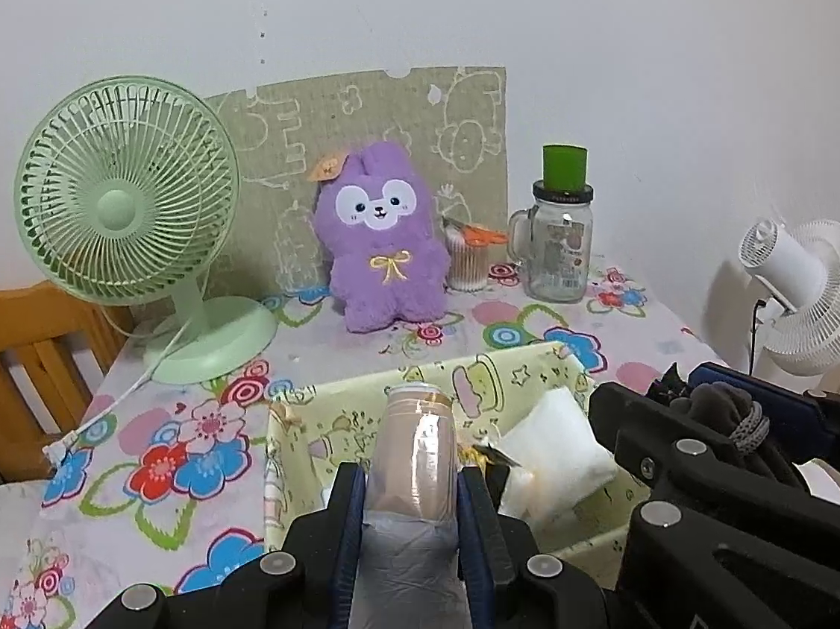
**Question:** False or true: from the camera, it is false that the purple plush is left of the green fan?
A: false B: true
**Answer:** B

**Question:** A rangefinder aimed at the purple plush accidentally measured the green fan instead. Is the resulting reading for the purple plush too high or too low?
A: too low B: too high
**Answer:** A

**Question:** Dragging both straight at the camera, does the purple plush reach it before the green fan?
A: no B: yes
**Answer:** A

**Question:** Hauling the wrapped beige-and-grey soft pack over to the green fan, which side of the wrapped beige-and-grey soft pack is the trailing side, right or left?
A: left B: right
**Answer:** B

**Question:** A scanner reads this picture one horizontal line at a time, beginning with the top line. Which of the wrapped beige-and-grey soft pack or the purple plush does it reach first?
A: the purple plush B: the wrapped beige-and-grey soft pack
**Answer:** A

